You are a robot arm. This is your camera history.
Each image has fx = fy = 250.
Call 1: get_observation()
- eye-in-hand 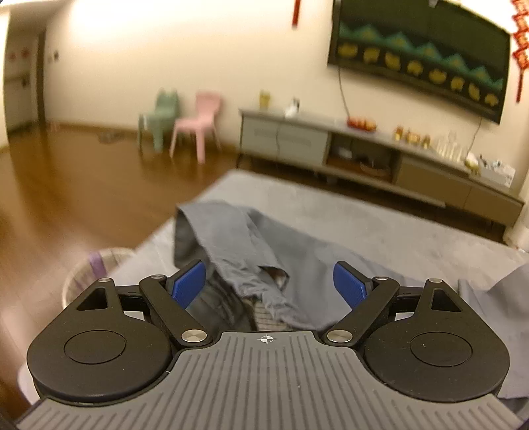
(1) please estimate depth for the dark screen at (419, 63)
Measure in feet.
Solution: Around 4.2 ft
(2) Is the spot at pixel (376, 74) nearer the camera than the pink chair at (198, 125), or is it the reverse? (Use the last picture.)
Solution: The spot at pixel (376, 74)
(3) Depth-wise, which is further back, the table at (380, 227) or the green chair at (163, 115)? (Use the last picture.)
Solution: The green chair
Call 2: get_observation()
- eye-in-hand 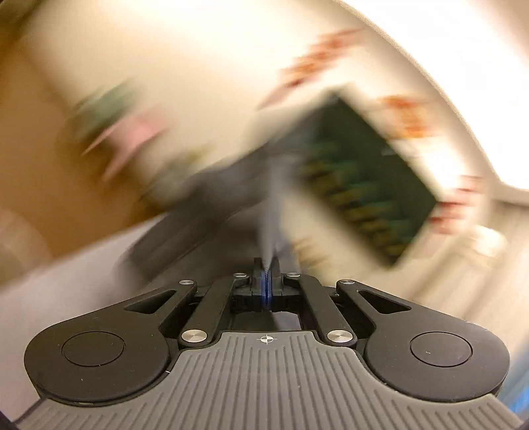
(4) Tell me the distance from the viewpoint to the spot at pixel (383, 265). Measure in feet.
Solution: Around 6.6 ft
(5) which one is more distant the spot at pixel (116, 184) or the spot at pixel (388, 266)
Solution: The spot at pixel (388, 266)
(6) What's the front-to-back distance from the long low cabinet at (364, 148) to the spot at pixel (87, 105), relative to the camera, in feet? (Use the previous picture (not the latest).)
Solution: Around 1.1 ft
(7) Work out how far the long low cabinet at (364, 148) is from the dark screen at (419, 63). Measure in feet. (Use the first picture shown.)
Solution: Around 2.7 ft
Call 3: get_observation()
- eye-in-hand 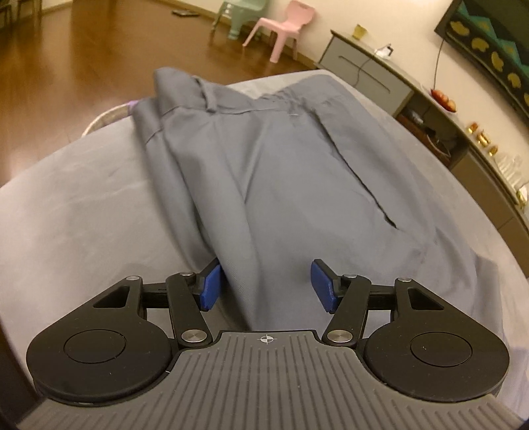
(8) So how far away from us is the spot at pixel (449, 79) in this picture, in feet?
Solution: Around 3.9 ft
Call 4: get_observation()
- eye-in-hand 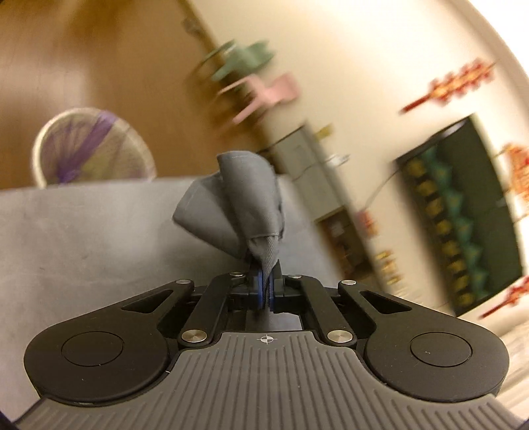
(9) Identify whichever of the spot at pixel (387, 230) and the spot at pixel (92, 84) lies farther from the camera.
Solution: The spot at pixel (387, 230)
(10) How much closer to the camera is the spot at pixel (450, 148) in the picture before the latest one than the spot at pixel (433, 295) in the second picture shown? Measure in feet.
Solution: 1.3 ft
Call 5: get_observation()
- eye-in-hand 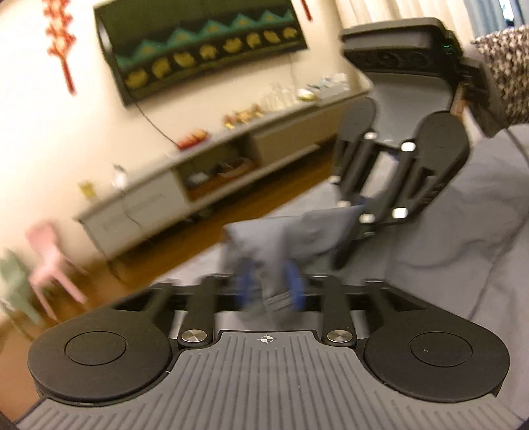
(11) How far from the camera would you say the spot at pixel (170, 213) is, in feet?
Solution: Around 4.4 ft
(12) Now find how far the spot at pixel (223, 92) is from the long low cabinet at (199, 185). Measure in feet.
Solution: Around 2.3 ft
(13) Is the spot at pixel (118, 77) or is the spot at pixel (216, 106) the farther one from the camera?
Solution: The spot at pixel (216, 106)
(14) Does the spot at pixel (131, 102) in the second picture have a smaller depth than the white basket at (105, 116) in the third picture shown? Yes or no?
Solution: No
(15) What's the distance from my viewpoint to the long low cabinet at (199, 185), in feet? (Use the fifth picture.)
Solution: Around 4.8 ft
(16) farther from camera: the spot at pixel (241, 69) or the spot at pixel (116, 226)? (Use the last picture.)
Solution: The spot at pixel (241, 69)
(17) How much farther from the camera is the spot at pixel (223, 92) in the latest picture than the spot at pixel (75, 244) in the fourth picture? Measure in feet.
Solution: 4.7 ft
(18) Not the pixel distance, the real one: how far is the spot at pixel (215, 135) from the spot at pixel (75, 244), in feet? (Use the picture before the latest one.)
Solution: Around 4.8 ft
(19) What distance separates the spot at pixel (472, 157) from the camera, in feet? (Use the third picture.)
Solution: Around 3.6 ft
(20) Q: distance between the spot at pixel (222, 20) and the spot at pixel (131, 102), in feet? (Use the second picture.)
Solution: Around 3.7 ft
